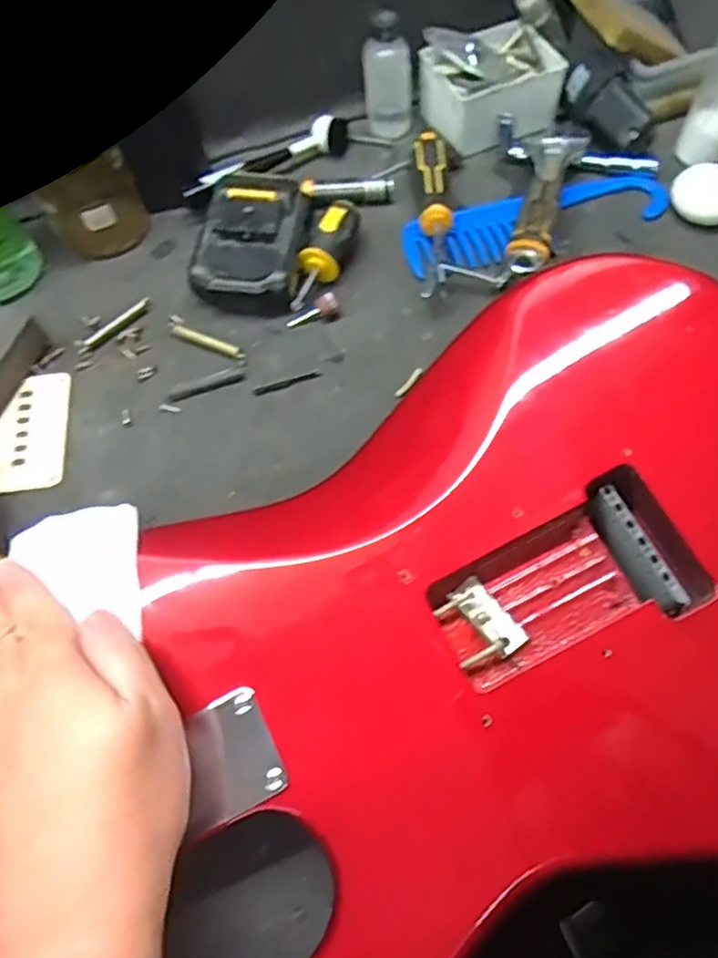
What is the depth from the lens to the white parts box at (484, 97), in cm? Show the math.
Opposite edges: (418, 88), (563, 88)
Actual span across the line of sight ≈ 12.2 cm
Span in the image = 563 − 418 = 145 px
Focal length ≈ 630 px
Distance = focal length × actual span ÷ span in the image = 630 × 12.2 ÷ 145 = 53.0 cm
